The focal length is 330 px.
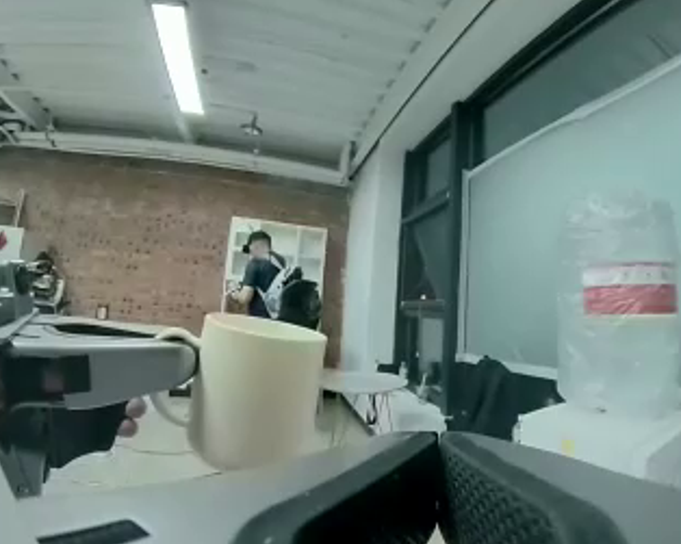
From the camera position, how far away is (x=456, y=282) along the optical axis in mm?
2036

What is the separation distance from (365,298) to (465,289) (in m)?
1.168

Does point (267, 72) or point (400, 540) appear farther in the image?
point (267, 72)

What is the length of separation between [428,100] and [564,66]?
3.735 ft

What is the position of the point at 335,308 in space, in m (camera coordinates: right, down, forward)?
(-0.070, 0.427, 3.872)

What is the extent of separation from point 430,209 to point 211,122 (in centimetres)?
264.2

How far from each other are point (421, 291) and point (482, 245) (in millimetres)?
890

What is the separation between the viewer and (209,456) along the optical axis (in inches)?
7.85

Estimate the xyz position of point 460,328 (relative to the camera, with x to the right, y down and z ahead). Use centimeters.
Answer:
(76.4, 37.2, 199.4)

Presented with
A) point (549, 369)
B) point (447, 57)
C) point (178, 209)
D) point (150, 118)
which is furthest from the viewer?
point (178, 209)

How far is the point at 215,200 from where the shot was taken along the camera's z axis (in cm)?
384.2

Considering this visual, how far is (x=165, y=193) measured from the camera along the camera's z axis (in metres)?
3.750

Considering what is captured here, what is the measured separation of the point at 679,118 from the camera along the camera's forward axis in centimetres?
66.0

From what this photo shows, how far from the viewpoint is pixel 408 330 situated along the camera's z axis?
9.333 ft

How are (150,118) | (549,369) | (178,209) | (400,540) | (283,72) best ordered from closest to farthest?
(400,540), (549,369), (283,72), (150,118), (178,209)

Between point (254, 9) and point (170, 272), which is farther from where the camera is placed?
point (170, 272)

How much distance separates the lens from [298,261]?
373.0 centimetres

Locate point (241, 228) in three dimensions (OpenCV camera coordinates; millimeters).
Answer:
(-1084, -466, 3665)

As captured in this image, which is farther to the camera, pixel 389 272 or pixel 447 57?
pixel 389 272

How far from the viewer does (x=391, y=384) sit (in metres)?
1.711

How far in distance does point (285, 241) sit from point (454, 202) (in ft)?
7.012

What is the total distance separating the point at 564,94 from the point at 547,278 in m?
1.012

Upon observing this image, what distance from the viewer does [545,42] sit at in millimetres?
1346
